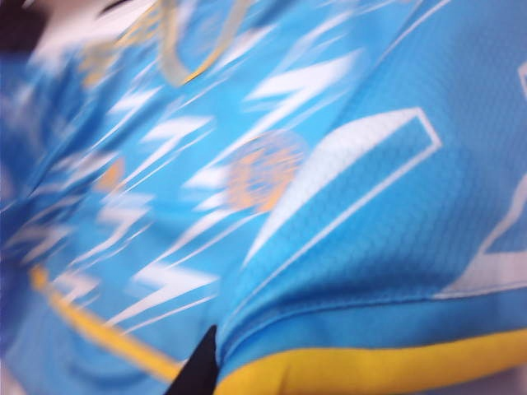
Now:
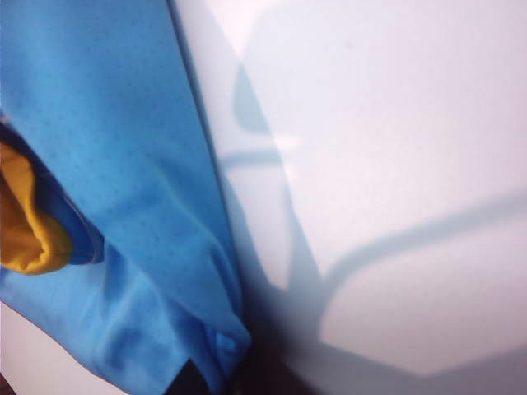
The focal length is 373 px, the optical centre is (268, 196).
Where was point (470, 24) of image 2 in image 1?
out of view
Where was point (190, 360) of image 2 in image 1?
on the gripper
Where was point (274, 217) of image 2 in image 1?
out of view
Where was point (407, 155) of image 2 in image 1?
out of view
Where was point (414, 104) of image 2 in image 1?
out of view
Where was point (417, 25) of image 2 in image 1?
out of view
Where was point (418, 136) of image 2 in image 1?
out of view
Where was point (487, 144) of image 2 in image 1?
out of view
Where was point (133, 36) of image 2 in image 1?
out of view
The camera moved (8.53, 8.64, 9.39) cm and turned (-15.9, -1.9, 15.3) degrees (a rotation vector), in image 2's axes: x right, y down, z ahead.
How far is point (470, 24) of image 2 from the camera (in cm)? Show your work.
Same point in image 1: out of view, so can't triangulate
Depth ≈ 6.2 cm
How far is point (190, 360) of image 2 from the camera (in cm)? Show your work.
Same point in image 1: it moves with the camera, so can't triangulate
Depth ≈ 8.2 cm
